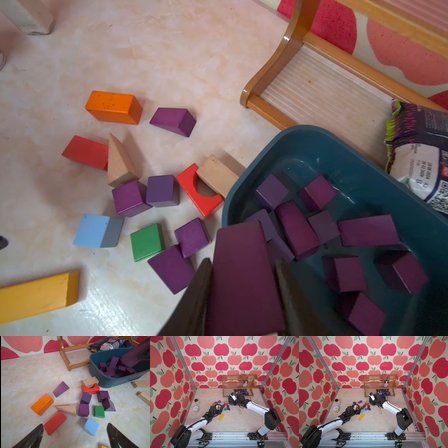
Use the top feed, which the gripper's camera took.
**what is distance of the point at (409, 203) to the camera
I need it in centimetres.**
18.3

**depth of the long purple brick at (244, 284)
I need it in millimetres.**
80

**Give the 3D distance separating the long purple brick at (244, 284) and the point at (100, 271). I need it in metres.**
0.220

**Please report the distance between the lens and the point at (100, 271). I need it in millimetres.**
230

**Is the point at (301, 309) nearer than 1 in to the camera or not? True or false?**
False

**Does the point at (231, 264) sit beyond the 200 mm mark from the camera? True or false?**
False

